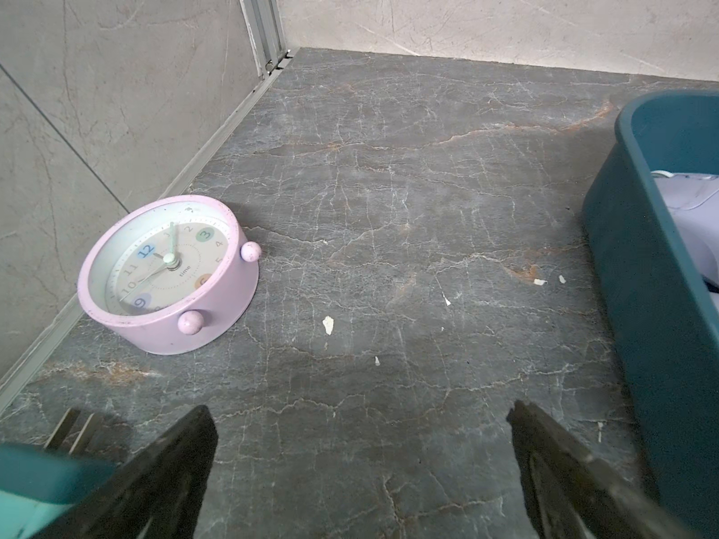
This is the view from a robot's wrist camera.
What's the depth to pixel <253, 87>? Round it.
16in
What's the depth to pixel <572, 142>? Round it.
10in
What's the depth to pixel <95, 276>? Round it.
7in
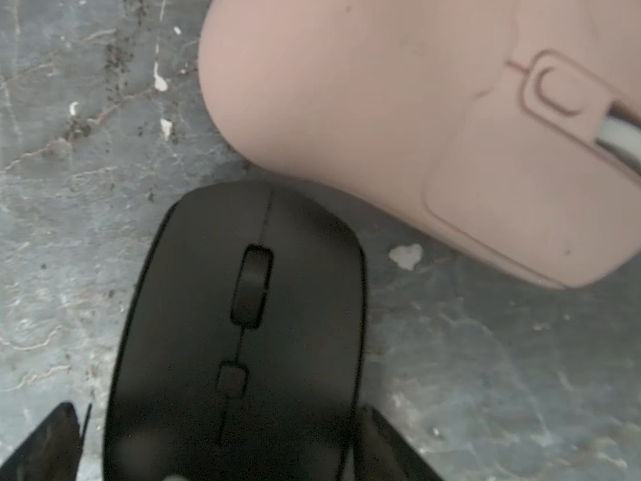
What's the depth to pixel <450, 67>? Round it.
3in
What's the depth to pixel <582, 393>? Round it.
5in
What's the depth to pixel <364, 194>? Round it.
3in
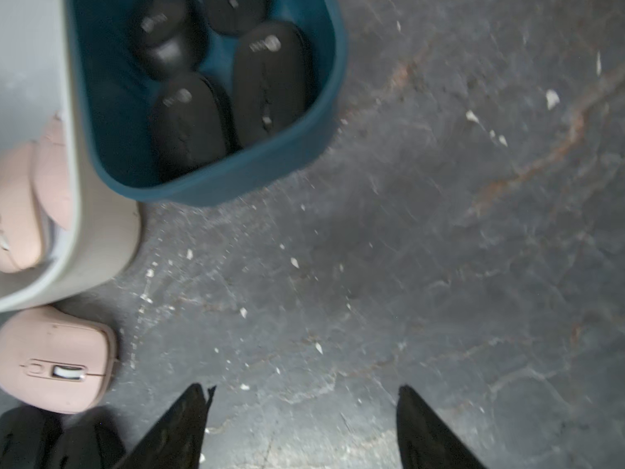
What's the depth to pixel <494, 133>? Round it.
7in
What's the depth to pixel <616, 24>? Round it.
7in
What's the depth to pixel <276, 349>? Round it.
8in
